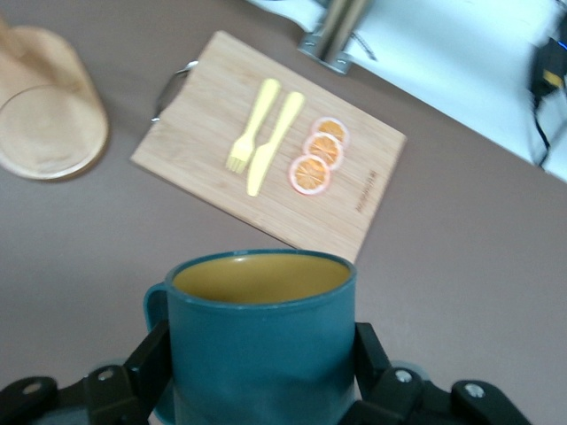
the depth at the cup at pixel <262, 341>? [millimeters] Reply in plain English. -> From where the picture was taken, the cup at pixel <262, 341> is about 106 mm away.
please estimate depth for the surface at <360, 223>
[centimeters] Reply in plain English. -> Relative to the camera, the surface at <360, 223> sits at a depth of 49.0 cm.
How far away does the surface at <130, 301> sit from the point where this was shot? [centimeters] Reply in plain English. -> In camera coordinates, the surface at <130, 301> has a depth of 42.2 cm.
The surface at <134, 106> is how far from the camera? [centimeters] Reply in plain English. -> The z-distance from the camera to the surface at <134, 106> is 47.6 cm.
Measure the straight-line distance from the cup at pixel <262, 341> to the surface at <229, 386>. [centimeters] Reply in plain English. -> The distance of the cup at pixel <262, 341> from the surface at <229, 386> is about 1.9 cm.
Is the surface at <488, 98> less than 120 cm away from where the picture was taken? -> Yes.
